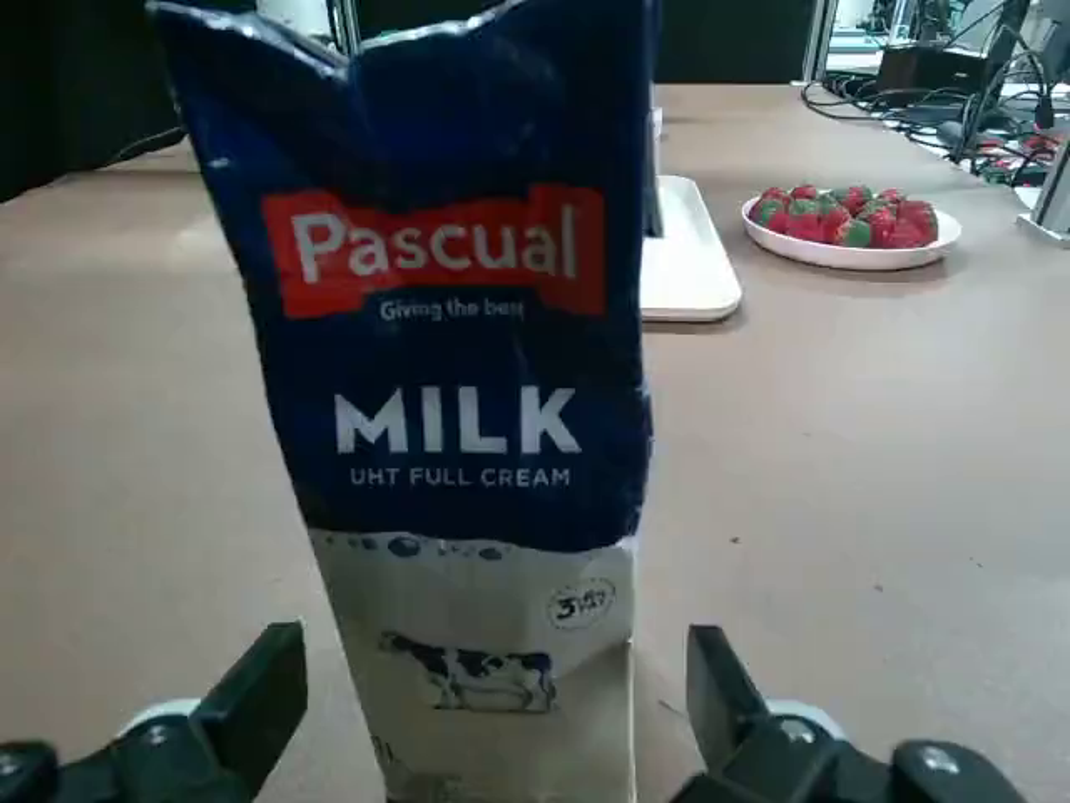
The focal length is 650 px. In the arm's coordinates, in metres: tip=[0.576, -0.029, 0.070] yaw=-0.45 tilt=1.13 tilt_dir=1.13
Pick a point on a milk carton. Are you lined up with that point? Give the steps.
Milk carton: pixel (477, 383)
Going straight down, the gripper lands at: (513, 781)
Gap right in the image ≈ 0.000 m
Gap up in the image ≈ -0.011 m (as if seen from straight overhead; perspective puts the point's pixel above the landing spot)
Image right, in the arm's axes = (cos(yaw), sin(yaw)) = (cos(-0.45), sin(-0.45)) = (0.900, -0.435)
Image up, in the arm's axes = (-sin(yaw), cos(yaw)) = (0.435, 0.900)
Move = gap right * image right + gap up * image up = 0.000 * (0.900, -0.435) + (-0.011) * (0.435, 0.900) = (-0.005, -0.010) m
Target = tip + move = (0.576, -0.029) + (-0.005, -0.010) = (0.571, -0.039) m
Distance to move = sqrt((-0.005)^2 + (-0.010)^2) = 0.011 m
Lined up (within 0.02 m)? 0.011 < 0.02, so yes
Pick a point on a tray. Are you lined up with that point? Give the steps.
Tray: pixel (689, 268)
Going straight down, the gripper lands at: (513, 781)
Gap right in the image ≈ 0.130 m
Gap up in the image ≈ 0.403 m
Image right, in the arm's axes = (cos(yaw), sin(yaw)) = (cos(-0.45), sin(-0.45)) = (0.900, -0.435)
Image up, in the arm's axes = (-sin(yaw), cos(yaw)) = (0.435, 0.900)
Move = gap right * image right + gap up * image up = 0.130 * (0.900, -0.435) + 0.403 * (0.435, 0.900) = (0.292, 0.306) m
Target = tip + move = (0.576, -0.029) + (0.292, 0.306) = (0.868, 0.277) m
Distance to move = sqrt(0.292^2 + 0.306^2) = 0.423 m
Lined up (within 0.02 m)? 0.423 >= 0.02, so no
